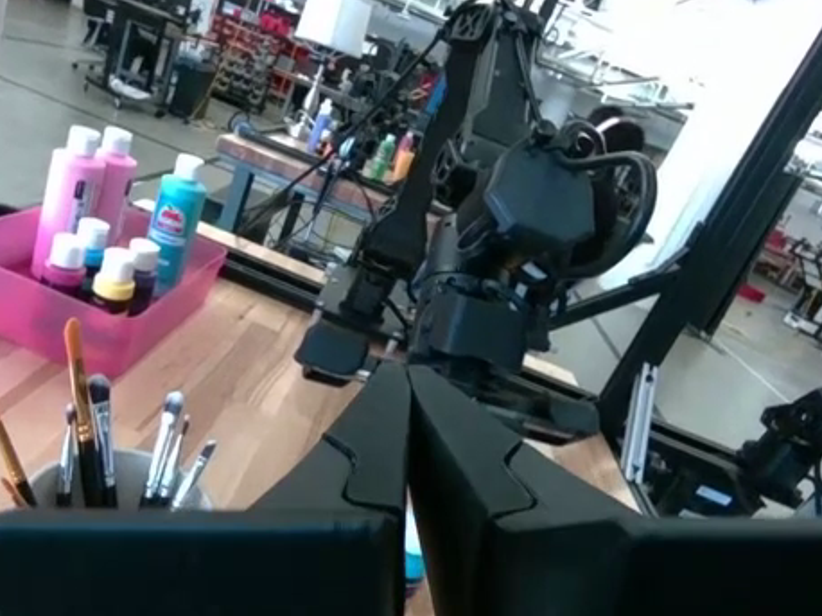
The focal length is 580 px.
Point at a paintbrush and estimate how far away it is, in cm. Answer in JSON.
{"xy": [15, 473], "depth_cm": 22.5}
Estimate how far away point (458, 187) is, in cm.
39.9
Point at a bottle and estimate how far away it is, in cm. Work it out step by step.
Pixel: (74, 167)
Endpoints: (44, 199), (90, 209)
Size in pixels = √((90 − 44)² + (209 − 199)²) = 47 px
Physical size ≈ 4.5 cm
Distance from the camera = focal length × physical size ÷ size in pixels = 580 × 4.5 ÷ 47 = 55.5 cm
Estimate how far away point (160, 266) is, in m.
0.644
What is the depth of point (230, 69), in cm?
493.6
